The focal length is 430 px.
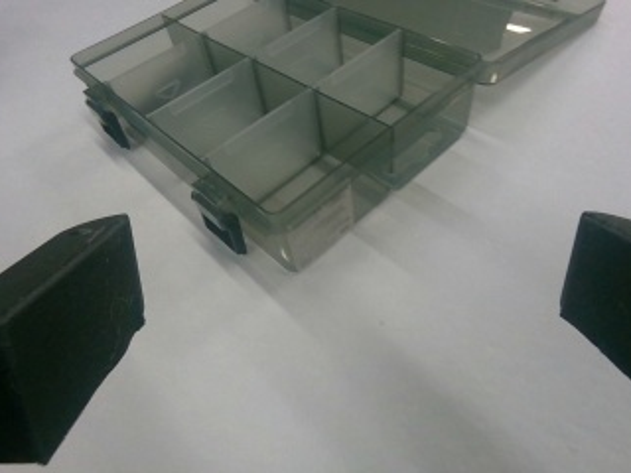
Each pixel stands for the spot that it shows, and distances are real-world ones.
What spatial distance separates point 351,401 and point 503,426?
5.0 centimetres

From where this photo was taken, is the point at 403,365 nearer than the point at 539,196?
Yes

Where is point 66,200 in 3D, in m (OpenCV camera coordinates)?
(-0.139, -0.020, 0.239)

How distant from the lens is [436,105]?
189mm

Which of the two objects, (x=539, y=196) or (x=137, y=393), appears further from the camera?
(x=539, y=196)

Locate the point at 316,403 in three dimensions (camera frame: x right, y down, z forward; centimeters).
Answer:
(0.0, 5.9, 15.2)

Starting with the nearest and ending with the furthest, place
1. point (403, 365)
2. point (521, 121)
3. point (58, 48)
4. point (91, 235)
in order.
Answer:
point (91, 235) < point (403, 365) < point (521, 121) < point (58, 48)

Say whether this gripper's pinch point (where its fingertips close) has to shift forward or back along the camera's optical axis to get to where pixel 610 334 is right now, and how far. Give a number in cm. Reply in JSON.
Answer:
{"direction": "back", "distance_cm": 3.4}

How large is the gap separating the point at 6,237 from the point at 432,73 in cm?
24.0

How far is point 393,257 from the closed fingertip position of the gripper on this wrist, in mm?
77

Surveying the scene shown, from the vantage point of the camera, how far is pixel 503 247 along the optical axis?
0.592 ft

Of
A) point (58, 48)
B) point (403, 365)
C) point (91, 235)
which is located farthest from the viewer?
point (58, 48)

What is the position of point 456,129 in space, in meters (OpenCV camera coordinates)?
(0.072, -0.055, 0.217)

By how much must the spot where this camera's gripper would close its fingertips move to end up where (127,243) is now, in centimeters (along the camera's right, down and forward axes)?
(-4.6, -0.5, -3.1)

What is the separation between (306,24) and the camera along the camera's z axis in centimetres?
23.7

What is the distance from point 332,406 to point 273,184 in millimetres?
110

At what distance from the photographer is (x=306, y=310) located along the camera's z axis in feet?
0.574

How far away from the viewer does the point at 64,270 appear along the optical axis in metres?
0.065

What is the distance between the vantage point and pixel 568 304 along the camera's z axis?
87mm

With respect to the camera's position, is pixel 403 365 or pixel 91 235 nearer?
pixel 91 235

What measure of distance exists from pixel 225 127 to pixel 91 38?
21.9 cm

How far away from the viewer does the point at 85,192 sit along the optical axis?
24.1 cm

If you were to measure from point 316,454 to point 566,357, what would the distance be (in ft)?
0.305

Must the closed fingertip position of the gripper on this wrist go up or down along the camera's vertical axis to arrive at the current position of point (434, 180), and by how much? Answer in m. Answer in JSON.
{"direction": "up", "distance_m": 0.034}

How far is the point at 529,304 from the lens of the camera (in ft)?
0.535

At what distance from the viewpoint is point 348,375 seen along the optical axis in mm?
156
